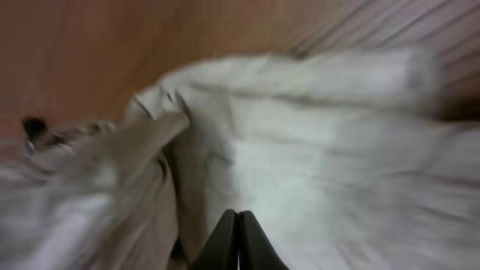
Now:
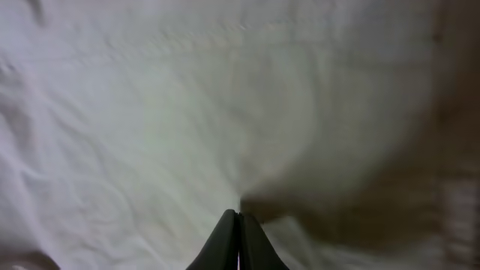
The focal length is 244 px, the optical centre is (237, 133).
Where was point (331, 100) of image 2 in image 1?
[340, 206]
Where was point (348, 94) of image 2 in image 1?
[348, 204]
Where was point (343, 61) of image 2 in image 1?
[344, 190]
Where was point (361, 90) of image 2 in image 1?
[354, 203]
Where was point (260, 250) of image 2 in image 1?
on the gripper
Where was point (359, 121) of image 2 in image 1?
[355, 217]
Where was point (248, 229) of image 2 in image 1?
on the gripper
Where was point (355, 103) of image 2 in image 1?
[351, 209]
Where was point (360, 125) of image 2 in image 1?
[355, 219]
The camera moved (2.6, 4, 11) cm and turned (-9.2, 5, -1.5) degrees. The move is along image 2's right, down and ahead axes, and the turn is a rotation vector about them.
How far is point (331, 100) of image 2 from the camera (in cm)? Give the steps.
Same point in image 1: (340, 206)
Lens distortion: small
Without the rotation = (340, 206) rotated by (9.2, -5, 1.5) degrees = (311, 166)
Parallax in y = 166 - 100 = 66 px
Pixels from centre = 166 - 133 = 33 px
Depth = (focal length * move down - pixels from centre * move ahead) / parallax = (244 * 4 - 33 * 11) / 66 = (976 - 363) / 66 = 613 / 66 = 9.3 cm
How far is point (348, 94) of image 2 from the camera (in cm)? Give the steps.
Same point in image 1: (348, 204)
Lens distortion: small
Without the rotation = (348, 204) rotated by (9.2, -5, 1.5) degrees = (319, 164)
Parallax in y = 164 - 94 = 70 px
Pixels from centre = 164 - 133 = 31 px
Depth = (focal length * move down - pixels from centre * move ahead) / parallax = (244 * 4 - 31 * 11) / 70 = (976 - 341) / 70 = 635 / 70 = 9.1 cm
